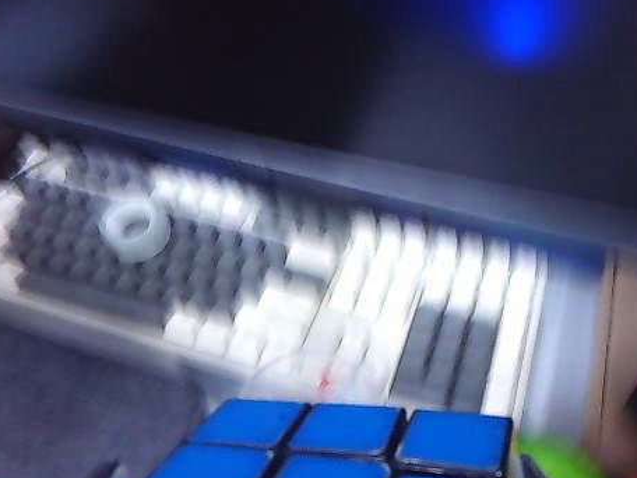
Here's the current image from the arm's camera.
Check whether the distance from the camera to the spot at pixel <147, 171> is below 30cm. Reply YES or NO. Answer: NO
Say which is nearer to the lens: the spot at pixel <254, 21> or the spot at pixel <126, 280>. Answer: the spot at pixel <254, 21>
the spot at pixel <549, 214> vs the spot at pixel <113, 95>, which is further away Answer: the spot at pixel <113, 95>
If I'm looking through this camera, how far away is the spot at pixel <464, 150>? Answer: about 30.0cm
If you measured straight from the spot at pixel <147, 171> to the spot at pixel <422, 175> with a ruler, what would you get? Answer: about 27.5cm
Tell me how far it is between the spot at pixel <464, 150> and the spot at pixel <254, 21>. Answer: about 11.4cm
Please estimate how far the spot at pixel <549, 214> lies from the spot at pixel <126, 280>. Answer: about 29.8cm
